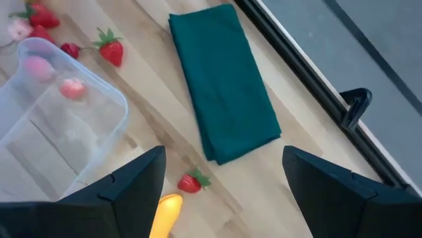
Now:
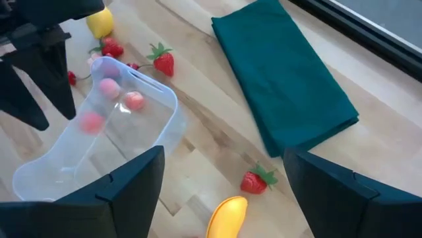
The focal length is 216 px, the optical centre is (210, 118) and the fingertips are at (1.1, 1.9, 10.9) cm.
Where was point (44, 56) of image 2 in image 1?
out of view
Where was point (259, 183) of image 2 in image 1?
[195, 184]
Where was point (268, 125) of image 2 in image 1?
[210, 132]
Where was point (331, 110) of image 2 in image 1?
[263, 126]
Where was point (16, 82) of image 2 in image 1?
out of view
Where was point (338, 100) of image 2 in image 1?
[268, 118]
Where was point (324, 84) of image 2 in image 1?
[260, 103]
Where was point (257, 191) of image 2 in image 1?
[193, 191]
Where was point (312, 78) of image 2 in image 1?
[252, 95]
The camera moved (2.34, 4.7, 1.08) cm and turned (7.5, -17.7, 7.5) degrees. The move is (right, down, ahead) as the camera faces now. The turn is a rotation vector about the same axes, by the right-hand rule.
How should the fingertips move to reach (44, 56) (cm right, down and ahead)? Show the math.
Match in image 1: out of view, so can't triangulate
Depth by eye ≈ 18.3 cm
Right of the camera ≈ -14.3 cm
Down from the camera ≈ -5.4 cm
From the fingertips = (right, down, depth) − fingertips = (-14.3, -5.4, 18.3) − (1.1, 1.9, 10.9) = (-15.4, -7.3, 7.4) cm
Between the fingers? no
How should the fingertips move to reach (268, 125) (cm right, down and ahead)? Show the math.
Match in image 1: (210, 132)
Lens distortion: small
Without the rotation = (210, 132) rotated by (-7.5, 17.7, -7.5) degrees = (283, 158)
Parallax in y = 158 − 125 = 33 px
Pixels from centre = 158 − 118 = 40 px
Depth = (focal length × move down − pixels from centre × move ahead) / parallax = (216 × 4.7 − 40 × 1.08) / 33 = (1015.2 − 43.2) / 33 = 972 / 33 = 29.5 cm
Right of the camera = (x − centre x) × depth / focal length = (268 − 210) × 29.5 / 216 = 7.9 cm
Down from the camera = (y − centre y) × depth / focal length = (125 − 118) × 29.5 / 216 = 1.0 cm
From the fingertips = (right, down, depth) − fingertips = (7.9, 1.0, 29.5) − (1.1, 1.9, 10.9) = (6.8, -0.9, 18.6) cm
Between the fingers? no
